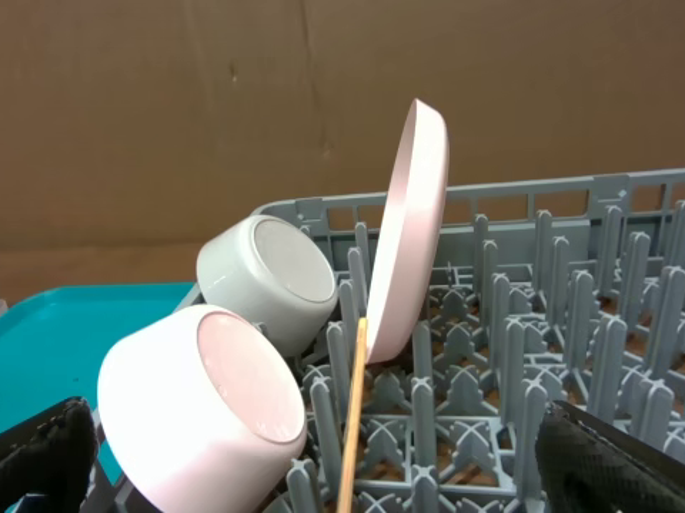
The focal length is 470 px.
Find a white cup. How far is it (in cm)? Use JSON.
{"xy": [201, 411], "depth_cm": 20.5}
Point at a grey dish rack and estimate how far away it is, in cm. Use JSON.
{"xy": [548, 301], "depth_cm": 36.9}
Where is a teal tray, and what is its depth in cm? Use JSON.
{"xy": [24, 365], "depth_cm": 46.8}
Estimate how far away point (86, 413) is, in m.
0.09
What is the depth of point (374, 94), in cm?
56.0
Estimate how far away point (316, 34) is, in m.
0.54
